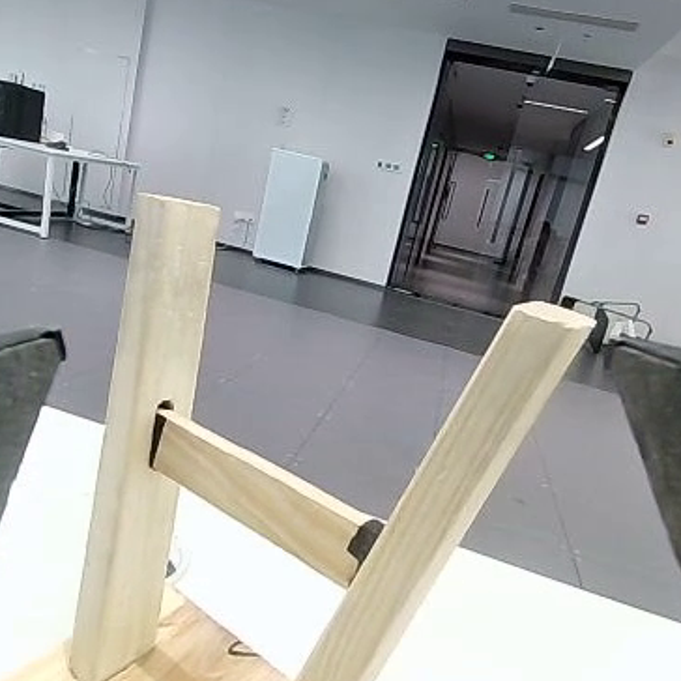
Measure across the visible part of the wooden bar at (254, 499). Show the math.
True size: about 2.7 cm
Edges: (242, 522), (274, 465)
Apparent size = sqrt((274 - 242)^2 + (522 - 465)^2) = 65 px
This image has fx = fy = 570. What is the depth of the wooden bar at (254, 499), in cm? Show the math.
Depth = focal length * true size / apparent size = 570 * 2.7 / 65 = 23.7 cm
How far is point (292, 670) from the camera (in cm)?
29.4
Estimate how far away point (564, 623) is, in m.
0.39
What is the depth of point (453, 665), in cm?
32.7
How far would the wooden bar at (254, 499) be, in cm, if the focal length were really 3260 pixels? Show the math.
Depth = focal length * true size / apparent size = 3260 * 2.7 / 65 = 135.4 cm
